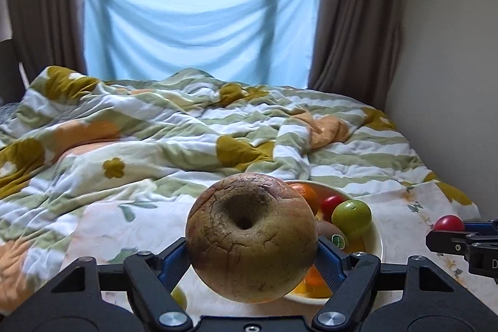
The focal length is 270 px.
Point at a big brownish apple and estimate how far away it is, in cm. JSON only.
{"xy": [251, 237], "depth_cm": 11.7}
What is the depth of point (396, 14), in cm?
104.8
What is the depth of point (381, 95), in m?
1.334
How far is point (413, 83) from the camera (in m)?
1.073
